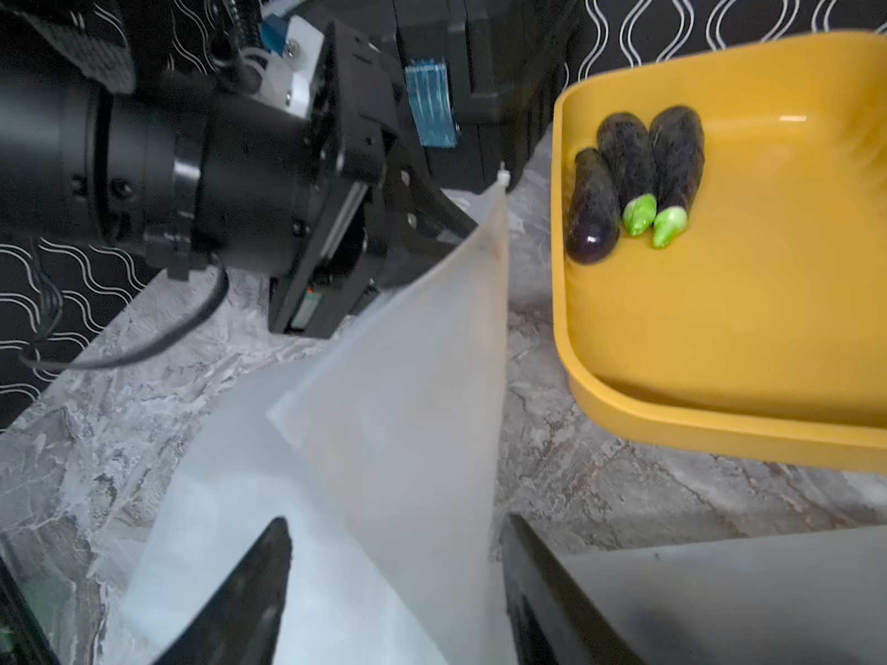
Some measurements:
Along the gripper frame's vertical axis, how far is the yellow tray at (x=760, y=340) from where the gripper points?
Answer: down by 0.037 m
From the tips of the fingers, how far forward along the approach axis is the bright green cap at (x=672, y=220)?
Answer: around 0.247 m
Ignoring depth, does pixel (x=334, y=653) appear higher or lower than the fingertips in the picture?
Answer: lower
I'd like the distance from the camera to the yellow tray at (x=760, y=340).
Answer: around 0.259 m
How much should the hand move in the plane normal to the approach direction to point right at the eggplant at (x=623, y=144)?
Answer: right by 0.212 m, up by 0.074 m
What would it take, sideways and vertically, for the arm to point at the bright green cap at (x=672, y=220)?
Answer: right by 0.221 m, up by 0.024 m
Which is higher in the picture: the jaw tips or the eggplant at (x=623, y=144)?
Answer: the eggplant at (x=623, y=144)
